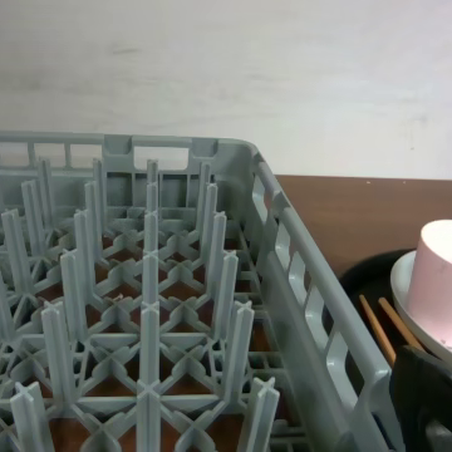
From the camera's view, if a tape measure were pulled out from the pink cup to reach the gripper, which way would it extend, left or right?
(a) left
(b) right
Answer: a
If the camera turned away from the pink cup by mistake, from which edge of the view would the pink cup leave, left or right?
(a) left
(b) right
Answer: b
